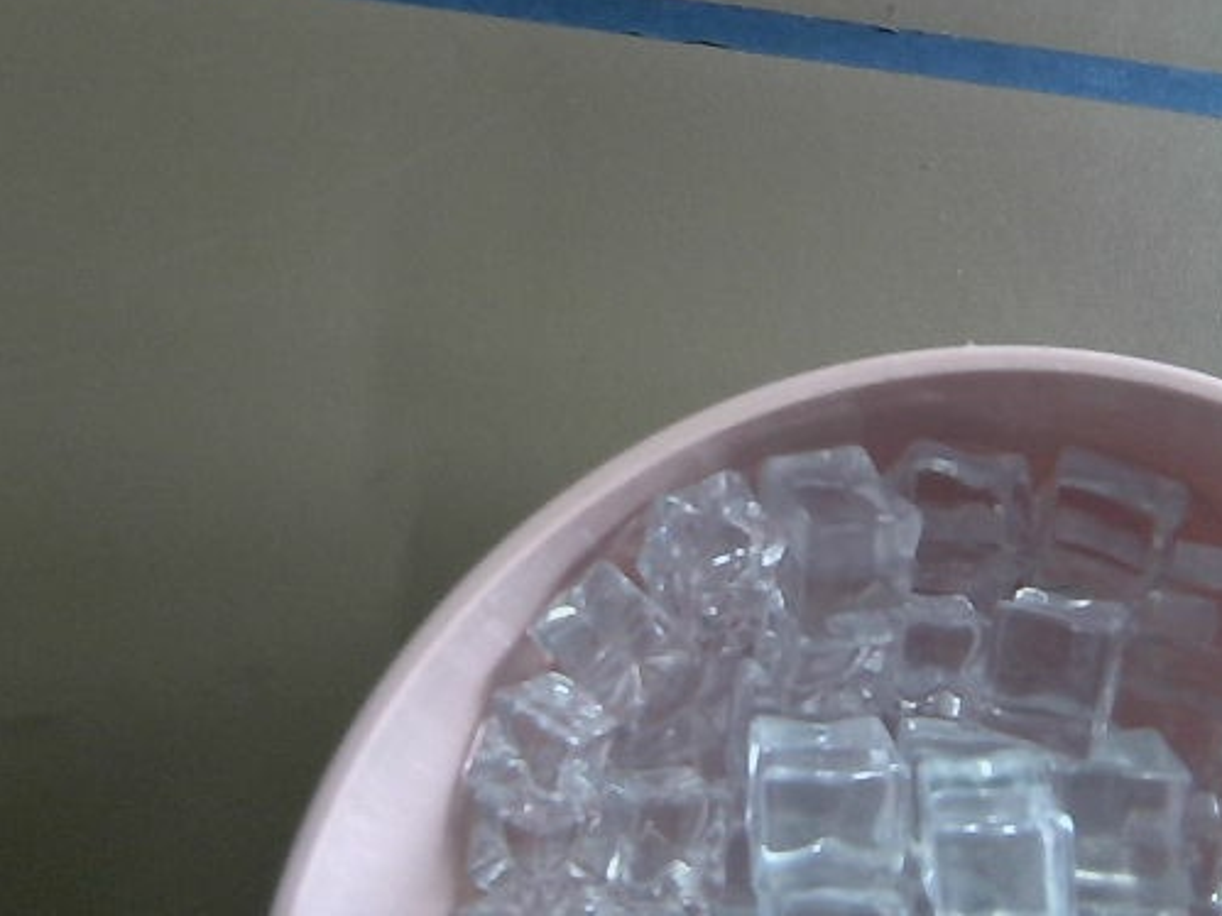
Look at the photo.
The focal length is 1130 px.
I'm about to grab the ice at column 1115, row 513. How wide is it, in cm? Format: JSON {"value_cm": 2.4}
